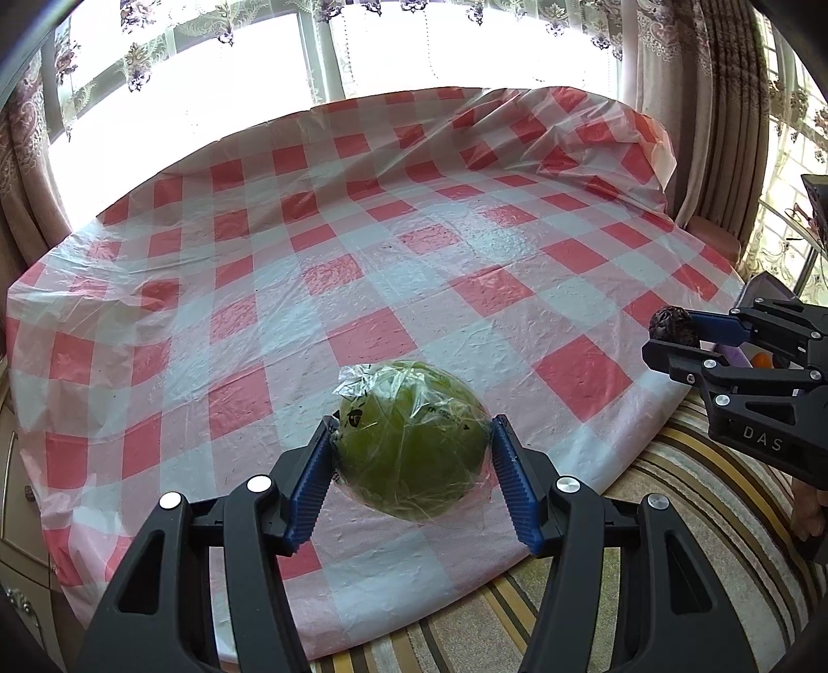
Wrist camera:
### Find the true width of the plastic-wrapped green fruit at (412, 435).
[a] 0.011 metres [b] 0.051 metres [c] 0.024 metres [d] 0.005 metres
[b] 0.051 metres

